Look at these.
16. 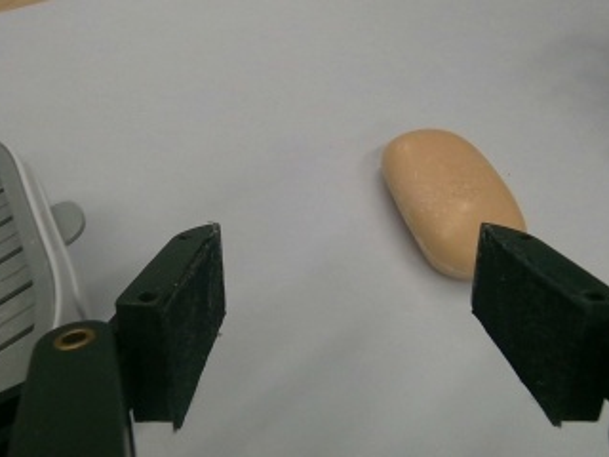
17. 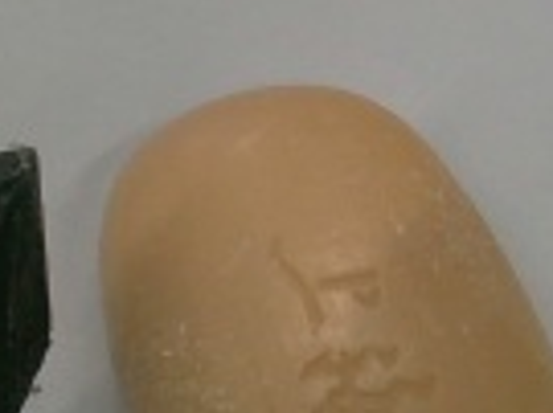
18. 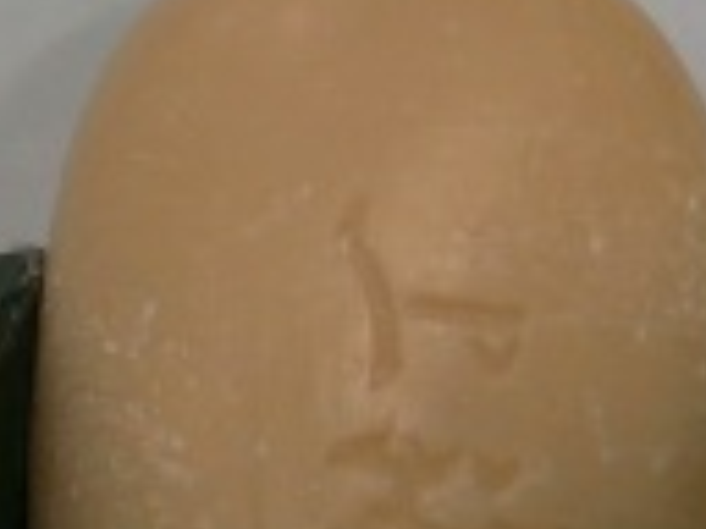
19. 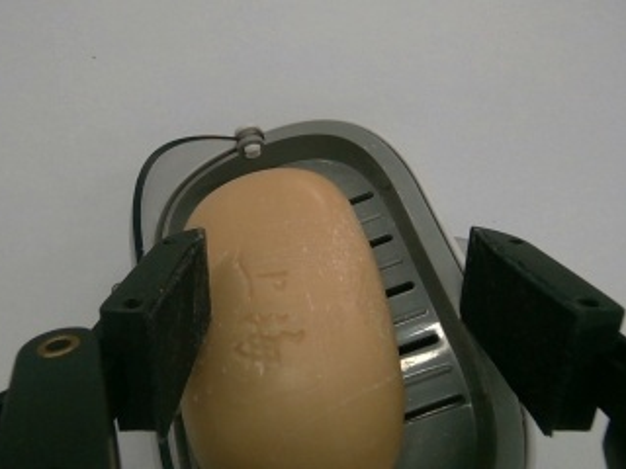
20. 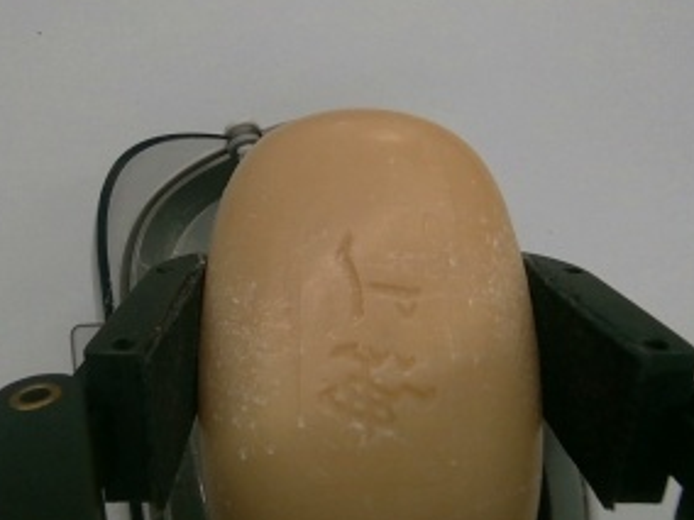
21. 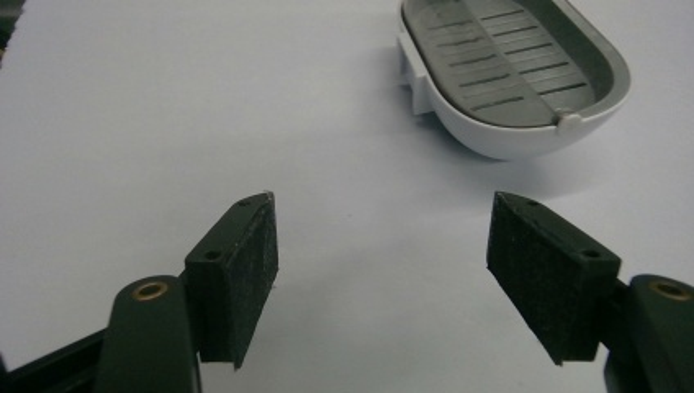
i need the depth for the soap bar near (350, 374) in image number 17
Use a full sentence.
The camera is 0.115 meters from the soap bar near (350, 374) in image number 17.
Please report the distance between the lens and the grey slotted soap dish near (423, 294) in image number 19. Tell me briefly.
I'd estimate 0.125 meters.
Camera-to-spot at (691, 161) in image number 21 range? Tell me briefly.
0.214 meters from the camera.
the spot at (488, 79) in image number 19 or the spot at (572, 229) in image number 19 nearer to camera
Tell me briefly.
The spot at (572, 229) in image number 19, I think.
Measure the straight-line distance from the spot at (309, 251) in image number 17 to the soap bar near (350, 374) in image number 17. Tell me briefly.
Straight line: 0.018 meters.
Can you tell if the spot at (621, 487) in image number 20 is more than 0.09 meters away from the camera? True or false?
False.
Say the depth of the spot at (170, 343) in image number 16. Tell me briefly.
Roughly 0.069 meters from the viewpoint.
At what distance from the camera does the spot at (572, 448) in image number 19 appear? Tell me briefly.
Looks like 0.148 meters.
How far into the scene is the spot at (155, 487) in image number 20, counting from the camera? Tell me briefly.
Looks like 0.067 meters.
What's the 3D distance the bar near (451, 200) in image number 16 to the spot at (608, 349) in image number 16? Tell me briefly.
Around 0.135 meters.
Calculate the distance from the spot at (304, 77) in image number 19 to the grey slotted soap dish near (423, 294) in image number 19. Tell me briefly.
Best guess: 0.149 meters.
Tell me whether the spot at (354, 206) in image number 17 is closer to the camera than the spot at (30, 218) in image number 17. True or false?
False.
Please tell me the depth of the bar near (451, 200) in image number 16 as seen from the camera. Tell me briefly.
About 0.196 meters.
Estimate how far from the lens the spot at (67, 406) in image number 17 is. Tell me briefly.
0.136 meters or so.
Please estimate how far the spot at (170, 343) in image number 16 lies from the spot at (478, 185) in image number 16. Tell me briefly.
I get 0.175 meters.
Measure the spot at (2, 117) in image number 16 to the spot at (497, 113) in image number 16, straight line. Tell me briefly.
My estimate is 0.312 meters.
